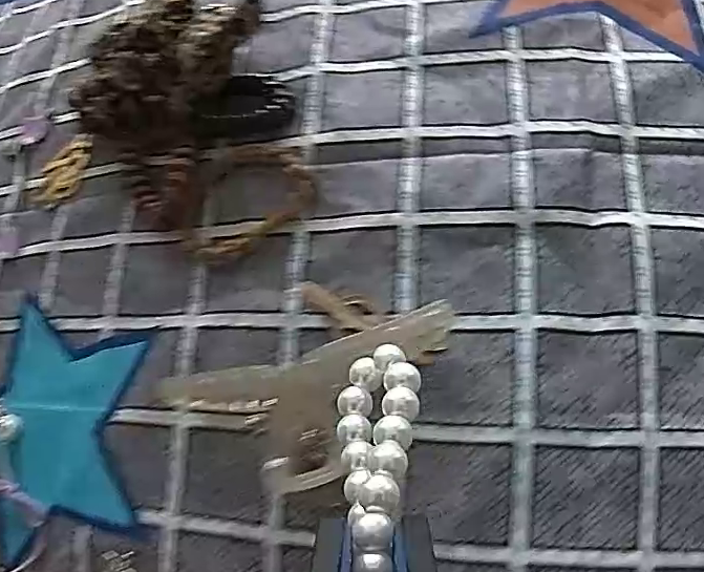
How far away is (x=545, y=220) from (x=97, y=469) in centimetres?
20.2

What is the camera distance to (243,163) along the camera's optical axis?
273 mm

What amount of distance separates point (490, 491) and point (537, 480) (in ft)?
0.053

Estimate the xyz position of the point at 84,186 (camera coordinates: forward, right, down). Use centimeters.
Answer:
(30.2, -13.3, -5.3)

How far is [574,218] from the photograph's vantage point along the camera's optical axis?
0.738ft

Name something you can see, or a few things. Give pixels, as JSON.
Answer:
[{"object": "white pearl bracelet", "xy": [376, 438]}]

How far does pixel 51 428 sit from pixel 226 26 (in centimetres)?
18.5

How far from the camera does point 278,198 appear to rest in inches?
10.35

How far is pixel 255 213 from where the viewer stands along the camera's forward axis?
26.4 cm

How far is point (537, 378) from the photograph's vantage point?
0.210 meters

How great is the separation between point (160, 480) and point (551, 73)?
227 millimetres

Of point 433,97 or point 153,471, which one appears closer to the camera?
point 153,471

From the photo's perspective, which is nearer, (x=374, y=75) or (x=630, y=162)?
(x=630, y=162)

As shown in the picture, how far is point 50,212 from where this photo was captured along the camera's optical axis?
303 mm

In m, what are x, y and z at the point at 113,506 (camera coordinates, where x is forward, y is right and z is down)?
(0.237, -0.097, 0.087)

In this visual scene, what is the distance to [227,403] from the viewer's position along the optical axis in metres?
0.230

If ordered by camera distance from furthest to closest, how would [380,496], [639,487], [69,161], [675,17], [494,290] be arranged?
[69,161], [675,17], [494,290], [639,487], [380,496]

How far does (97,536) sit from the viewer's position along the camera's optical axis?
235 millimetres
